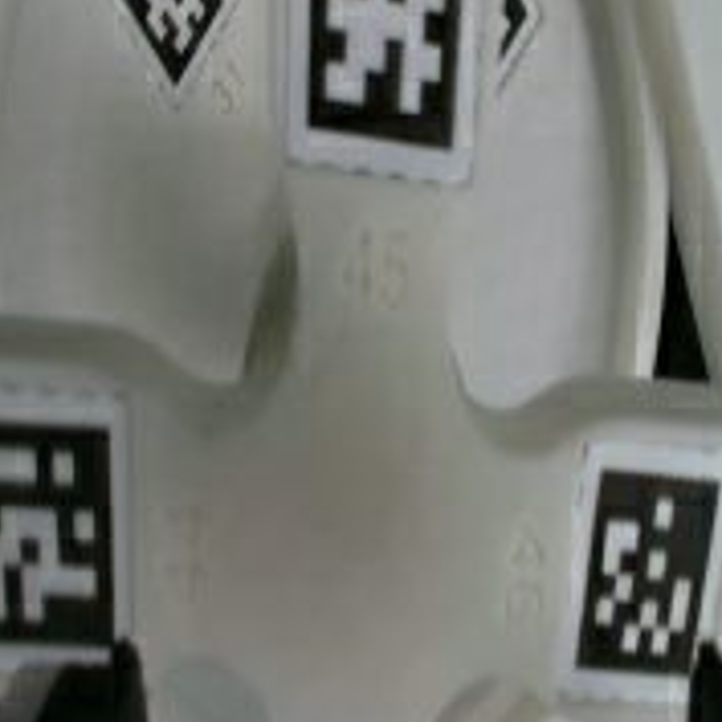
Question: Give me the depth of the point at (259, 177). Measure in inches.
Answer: Estimated at 7.6 inches.

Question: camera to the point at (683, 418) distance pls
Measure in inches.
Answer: Maybe 3.9 inches.

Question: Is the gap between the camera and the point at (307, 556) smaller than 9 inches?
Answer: yes

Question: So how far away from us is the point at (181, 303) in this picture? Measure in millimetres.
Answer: 196 millimetres from the camera.

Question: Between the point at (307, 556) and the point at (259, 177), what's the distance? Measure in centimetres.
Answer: approx 10.9 centimetres

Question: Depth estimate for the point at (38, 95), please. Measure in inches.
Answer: Roughly 7.2 inches from the viewpoint.

